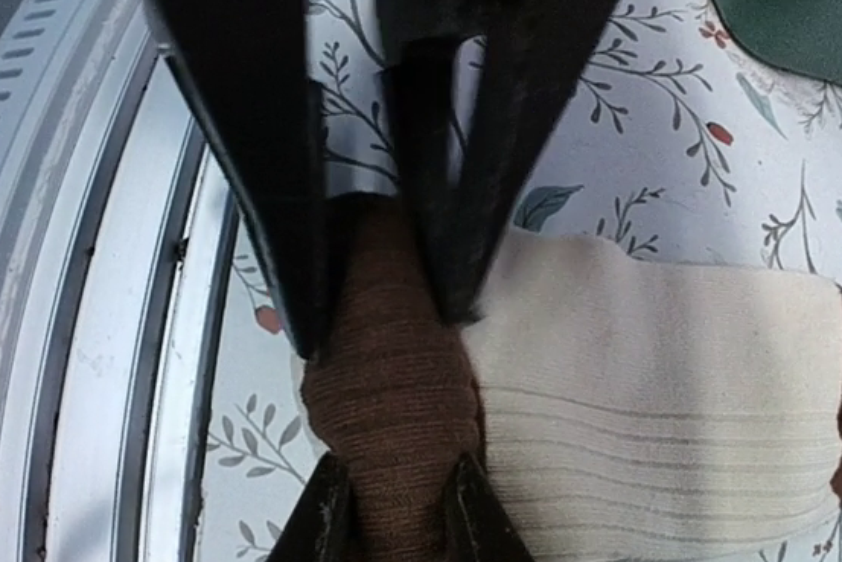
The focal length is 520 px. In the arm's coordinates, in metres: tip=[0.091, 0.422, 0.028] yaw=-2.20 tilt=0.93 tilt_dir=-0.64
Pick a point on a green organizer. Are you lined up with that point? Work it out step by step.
Green organizer: at (800, 12)
Where the gripper would land, going straight down: (397, 471)
Gap right in the picture ≈ 0.150 m
Gap up in the picture ≈ 0.127 m
Picture right, in the arm's axes = (cos(yaw), sin(yaw)) = (cos(-2.20), sin(-2.20)) = (-0.589, -0.808)
Picture up, in the arm's axes = (-sin(yaw), cos(yaw)) = (0.808, -0.589)
Move = gap right × picture right + gap up × picture up = 0.150 × (-0.589, -0.808) + 0.127 × (0.808, -0.589) = (0.014, -0.196) m
New position = tip + move = (0.091, 0.422) + (0.014, -0.196) = (0.105, 0.226) m
Distance to move = √(0.014² + (-0.196)²) = 0.196 m
Lined up (within 0.02 m)? 0.196 ≥ 0.02, so no
